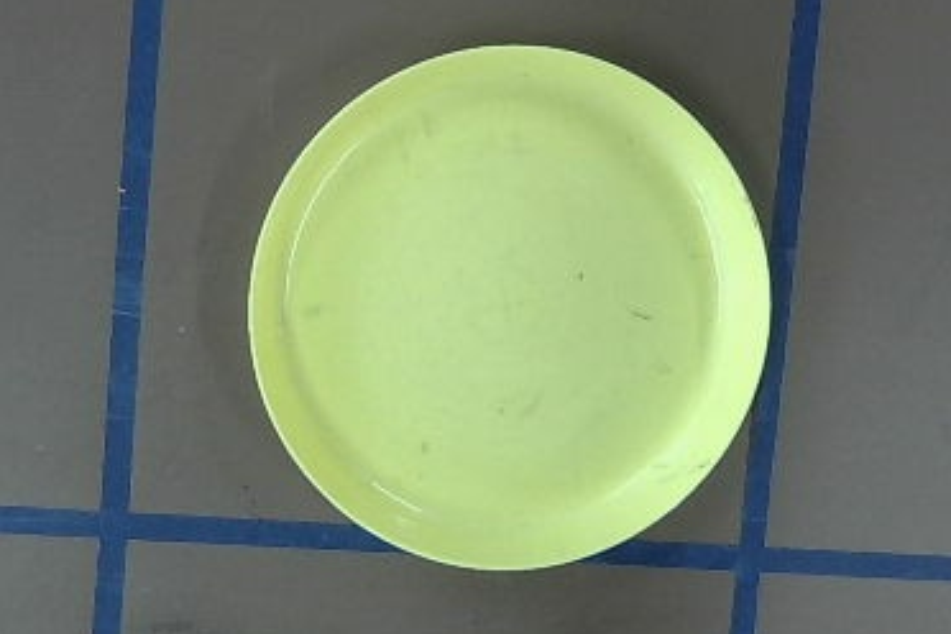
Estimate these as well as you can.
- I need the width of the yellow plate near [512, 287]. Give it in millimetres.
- 185 millimetres.
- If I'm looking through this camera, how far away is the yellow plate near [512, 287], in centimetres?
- 42.8 centimetres.
